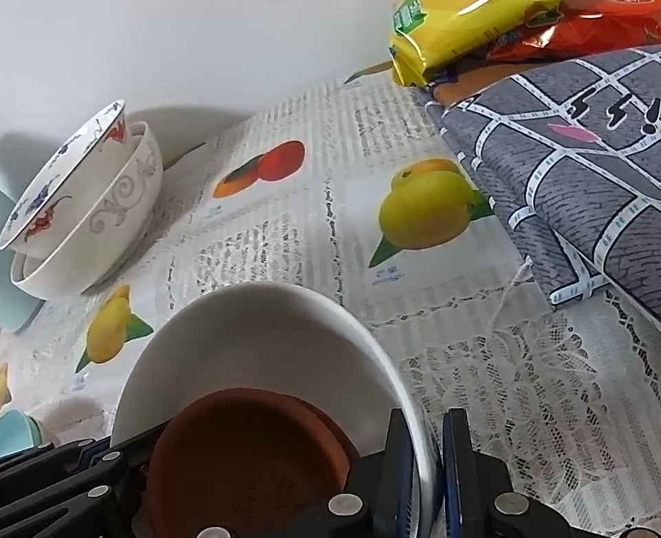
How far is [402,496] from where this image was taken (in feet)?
0.251

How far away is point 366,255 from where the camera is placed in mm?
232

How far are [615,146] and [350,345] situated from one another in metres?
0.157

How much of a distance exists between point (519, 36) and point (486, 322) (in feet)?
0.756

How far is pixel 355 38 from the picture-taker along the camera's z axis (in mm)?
388

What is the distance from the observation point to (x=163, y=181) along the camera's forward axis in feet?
1.391

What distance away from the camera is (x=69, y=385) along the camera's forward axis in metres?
0.286

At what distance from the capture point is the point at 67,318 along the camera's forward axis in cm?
35.4

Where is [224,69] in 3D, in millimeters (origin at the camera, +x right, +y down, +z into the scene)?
(-119, -206, 401)

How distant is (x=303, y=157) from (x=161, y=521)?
0.273m

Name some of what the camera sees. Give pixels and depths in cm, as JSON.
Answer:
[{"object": "red crisp bag", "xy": [647, 5], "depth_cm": 19.7}, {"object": "small round terracotta saucer", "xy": [247, 478], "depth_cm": 12.0}]

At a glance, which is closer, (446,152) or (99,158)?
(446,152)

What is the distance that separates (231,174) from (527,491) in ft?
1.061

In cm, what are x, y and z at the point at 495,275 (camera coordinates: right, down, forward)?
(7.8, 0.2, 19.1)

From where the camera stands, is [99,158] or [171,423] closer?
[171,423]

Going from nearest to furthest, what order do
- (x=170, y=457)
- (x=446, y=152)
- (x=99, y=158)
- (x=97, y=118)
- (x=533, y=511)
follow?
(x=533, y=511)
(x=170, y=457)
(x=446, y=152)
(x=99, y=158)
(x=97, y=118)

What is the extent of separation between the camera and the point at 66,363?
30.5cm

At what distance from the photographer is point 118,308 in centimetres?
30.0
